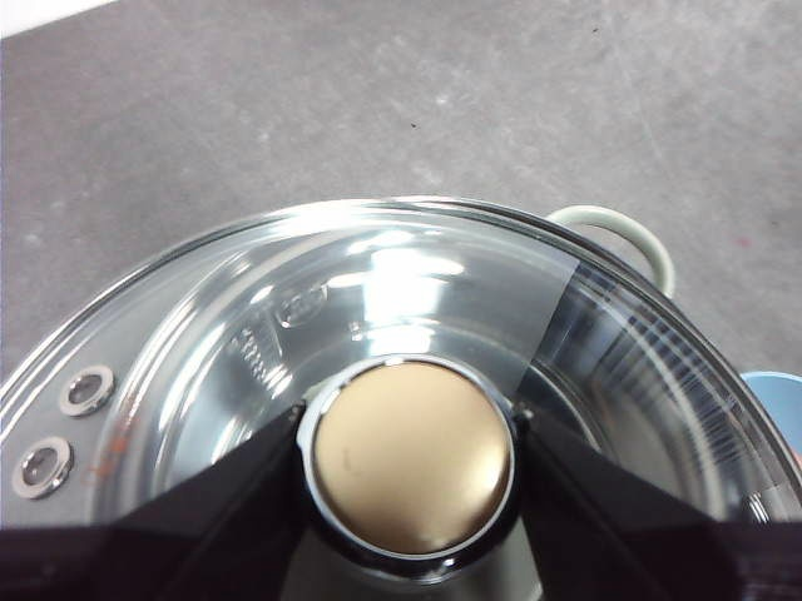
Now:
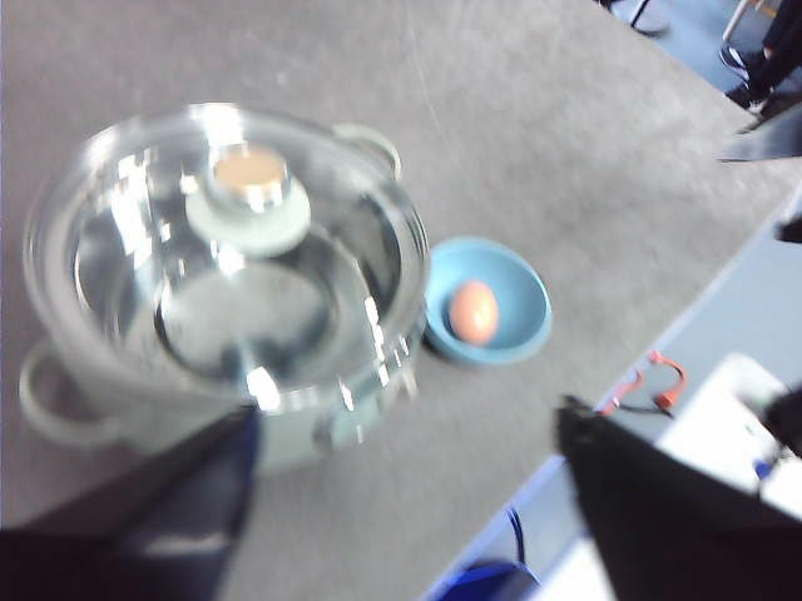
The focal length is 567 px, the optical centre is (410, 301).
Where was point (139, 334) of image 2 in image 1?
hidden
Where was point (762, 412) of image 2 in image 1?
out of view
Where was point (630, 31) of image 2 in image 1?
out of view
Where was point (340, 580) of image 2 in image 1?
out of view
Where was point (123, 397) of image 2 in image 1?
out of view
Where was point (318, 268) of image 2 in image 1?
hidden
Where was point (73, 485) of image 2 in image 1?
out of view
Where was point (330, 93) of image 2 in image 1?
[506, 116]
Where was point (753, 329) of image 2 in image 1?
out of view
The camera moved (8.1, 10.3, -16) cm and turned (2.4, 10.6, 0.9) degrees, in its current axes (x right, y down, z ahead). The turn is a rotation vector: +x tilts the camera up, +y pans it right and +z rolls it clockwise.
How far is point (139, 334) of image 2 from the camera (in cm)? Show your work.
Match in image 1: hidden, so can't triangulate
Estimated depth: about 40.4 cm
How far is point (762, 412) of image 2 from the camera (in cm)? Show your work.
Match in image 1: out of view, so can't triangulate
Estimated depth: about 55.8 cm
